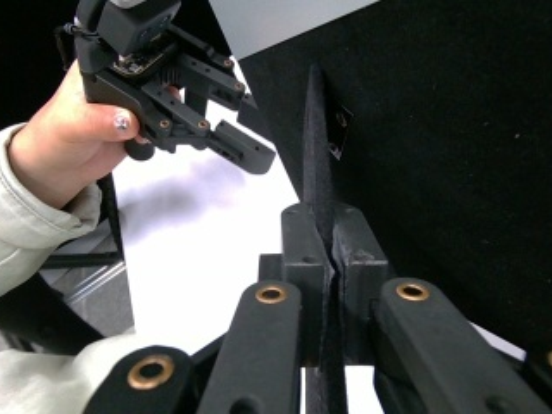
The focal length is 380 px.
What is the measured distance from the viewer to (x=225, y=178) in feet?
1.120

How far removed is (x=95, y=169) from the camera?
31.7 centimetres

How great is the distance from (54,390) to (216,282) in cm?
16.1

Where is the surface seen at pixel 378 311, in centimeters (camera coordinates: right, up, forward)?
(2.0, -2.1, 7.3)

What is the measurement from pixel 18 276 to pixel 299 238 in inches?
15.32

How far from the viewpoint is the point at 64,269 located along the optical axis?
1385mm

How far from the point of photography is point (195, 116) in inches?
9.31

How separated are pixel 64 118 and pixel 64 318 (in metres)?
0.343

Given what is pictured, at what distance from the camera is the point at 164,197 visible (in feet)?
1.191

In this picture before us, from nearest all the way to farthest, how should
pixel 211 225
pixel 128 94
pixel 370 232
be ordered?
pixel 370 232 < pixel 128 94 < pixel 211 225

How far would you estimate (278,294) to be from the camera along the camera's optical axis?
0.071 meters

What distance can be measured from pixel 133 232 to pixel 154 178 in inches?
2.60

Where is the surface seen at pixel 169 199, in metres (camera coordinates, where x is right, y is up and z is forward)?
(-0.100, 0.007, 0.358)

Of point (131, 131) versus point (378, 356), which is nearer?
point (378, 356)

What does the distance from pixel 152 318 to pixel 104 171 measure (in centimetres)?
13.5

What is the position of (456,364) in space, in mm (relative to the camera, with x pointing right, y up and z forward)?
(26, -23, 53)

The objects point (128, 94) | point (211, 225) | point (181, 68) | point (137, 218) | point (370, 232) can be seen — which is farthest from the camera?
point (137, 218)

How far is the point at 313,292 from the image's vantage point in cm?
7.7

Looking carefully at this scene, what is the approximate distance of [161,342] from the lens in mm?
263

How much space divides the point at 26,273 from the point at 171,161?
0.592 feet

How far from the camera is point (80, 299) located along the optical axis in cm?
127.8

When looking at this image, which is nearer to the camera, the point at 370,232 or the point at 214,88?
the point at 370,232

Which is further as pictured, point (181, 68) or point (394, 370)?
point (181, 68)
